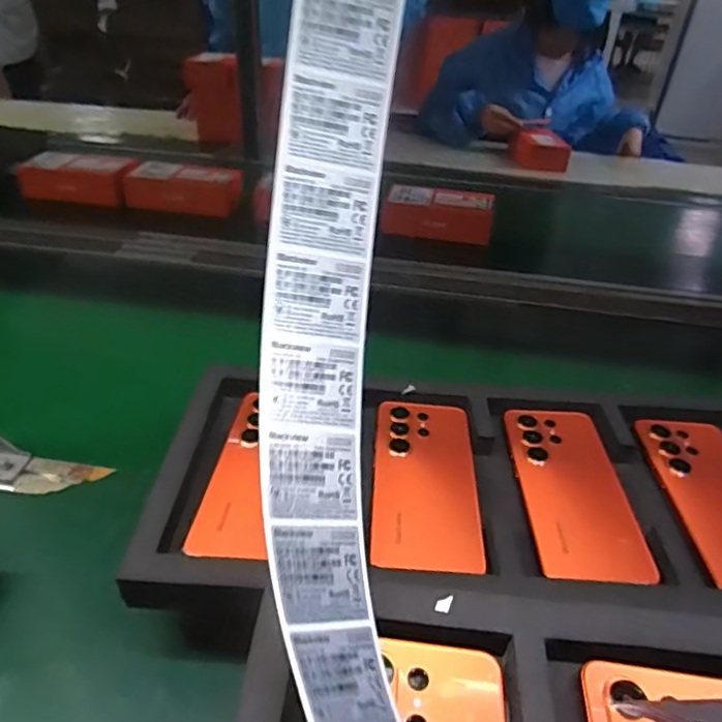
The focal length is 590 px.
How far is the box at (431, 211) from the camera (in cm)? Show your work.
Edges: (382, 206), (493, 220)
True size across the line of sight ≈ 19.6 cm
Size in pixels = √((493 - 382)² + (220 - 206)²) = 112 px
Distance = focal length · true size / size in pixels = 590 · 19.6 / 112 = 103.2 cm
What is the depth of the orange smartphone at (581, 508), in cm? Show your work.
Edges: (534, 410), (606, 583)
True size across the line of sight ≈ 14.3 cm
Size in pixels = √((606 - 534)² + (583 - 410)²) = 187 px
Distance = focal length · true size / size in pixels = 590 · 14.3 / 187 = 45.1 cm
